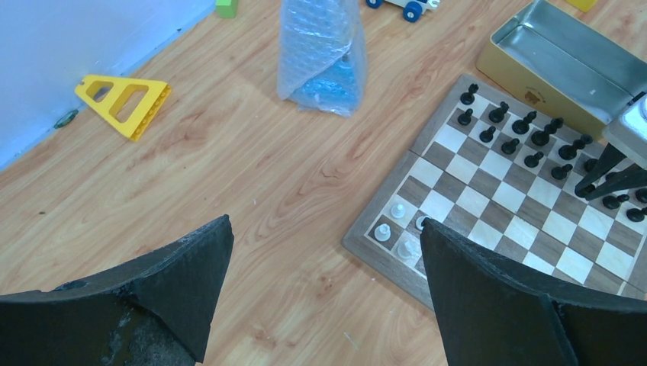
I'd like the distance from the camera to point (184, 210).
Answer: about 42.0 cm
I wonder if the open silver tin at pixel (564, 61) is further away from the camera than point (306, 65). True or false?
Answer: true
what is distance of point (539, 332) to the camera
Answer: about 6.7 cm
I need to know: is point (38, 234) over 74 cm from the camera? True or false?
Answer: false
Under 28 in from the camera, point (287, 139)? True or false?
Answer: true
